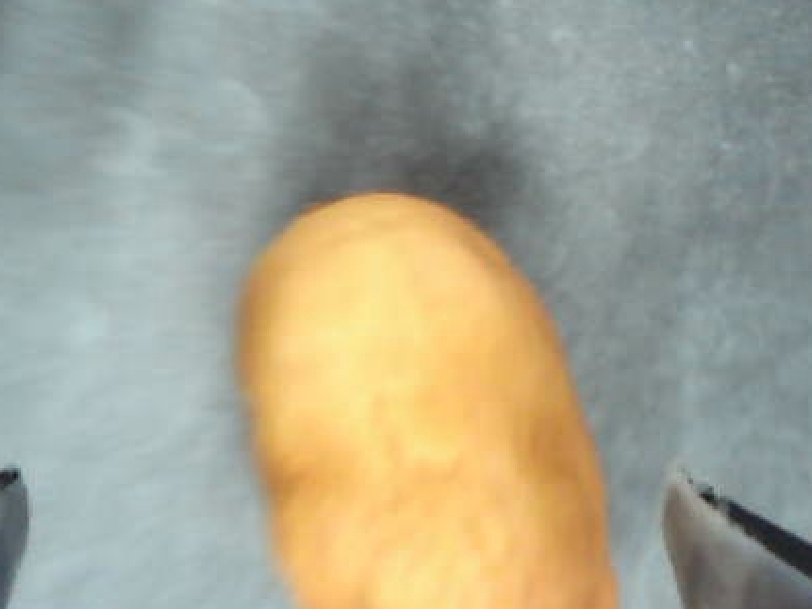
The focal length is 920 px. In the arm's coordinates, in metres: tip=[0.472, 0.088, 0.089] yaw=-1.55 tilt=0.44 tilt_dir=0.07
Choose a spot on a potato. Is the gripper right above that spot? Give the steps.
Potato: at (423, 464)
Going straight down, the gripper lands at: (372, 522)
Error right in the image: about 0.007 m
Error up in the image: about 0.008 m
Image right, in the arm's axes = (cos(yaw), sin(yaw)) = (cos(-1.55), sin(-1.55)) = (0.021, -1.000)
Image up, in the arm's axes = (-sin(yaw), cos(yaw)) = (1.000, 0.021)
Move = error right * image right + error up * image up = 0.007 * (0.021, -1.000) + 0.008 * (1.000, 0.021) = (0.008, -0.007) m
Target = tip + move = (0.472, 0.088) + (0.008, -0.007) = (0.480, 0.081) m
Length of the move = sqrt(0.008^2 + (-0.007)^2) = 0.011 m
Lined up (within 0.02 m)? 0.011 < 0.02, so yes
